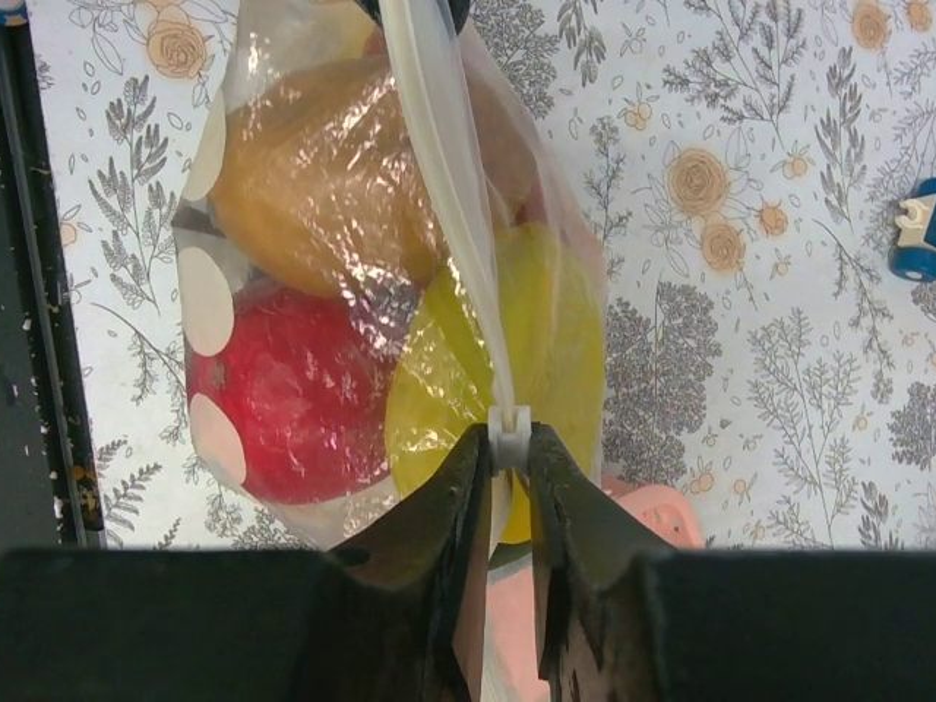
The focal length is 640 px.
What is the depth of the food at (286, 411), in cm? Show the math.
Real size ~ 5.7 cm
Edge pixels: (281, 502), (293, 291)
Size in the image = sqrt((293 - 281)**2 + (502 - 291)**2) = 211 px
Distance = focal length * real size / size in the image = 640 * 5.7 / 211 = 17.3 cm
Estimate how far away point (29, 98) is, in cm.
29.1
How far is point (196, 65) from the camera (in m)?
0.305
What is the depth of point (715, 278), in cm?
37.9
